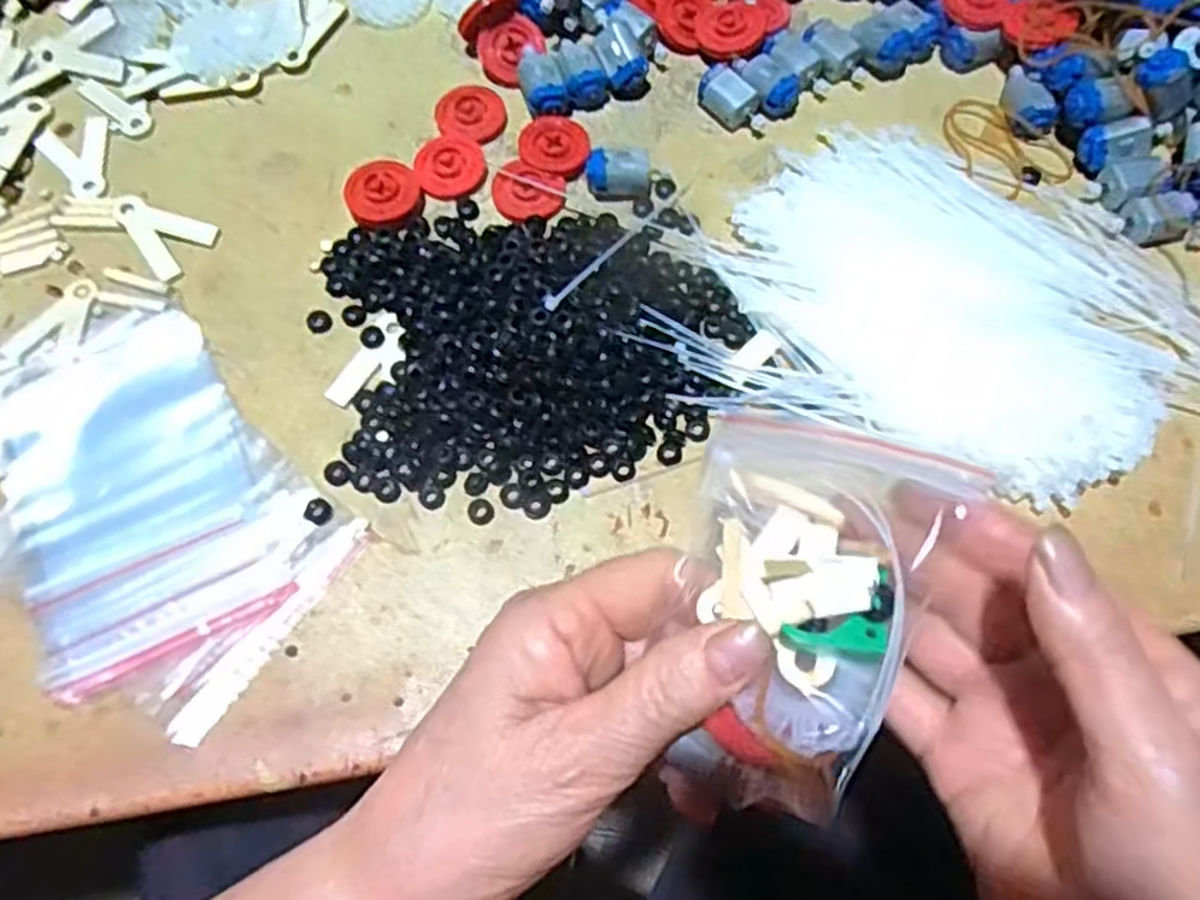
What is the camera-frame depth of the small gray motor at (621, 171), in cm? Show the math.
Opposite edges: (584, 174), (650, 174)
Actual size across the line of sight ≈ 2.9 cm
Size in the image = 650 − 584 = 66 px
Focal length ≈ 830 px
Distance = focal length × actual size ÷ size in the image = 830 × 2.9 ÷ 66 = 36.5 cm
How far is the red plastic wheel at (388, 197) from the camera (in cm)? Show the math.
Opposite edges: (342, 194), (424, 194)
Actual size across the line of sight ≈ 3.6 cm
Size in the image = 424 − 342 = 82 px
Distance = focal length × actual size ÷ size in the image = 830 × 3.6 ÷ 82 = 36.4 cm
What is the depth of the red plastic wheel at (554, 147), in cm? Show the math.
Opposite edges: (517, 147), (590, 147)
Actual size across the line of sight ≈ 3.3 cm
Size in the image = 590 − 517 = 73 px
Distance = focal length × actual size ÷ size in the image = 830 × 3.3 ÷ 73 = 37.5 cm
